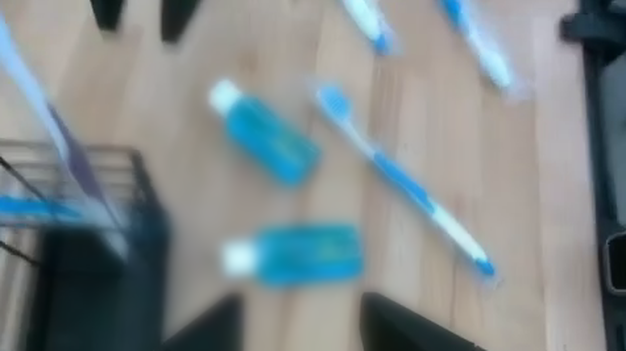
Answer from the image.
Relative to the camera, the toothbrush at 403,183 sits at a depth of 12 in.
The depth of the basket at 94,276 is 11 in.
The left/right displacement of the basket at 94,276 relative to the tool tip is 5 in left.
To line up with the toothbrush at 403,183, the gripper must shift right.
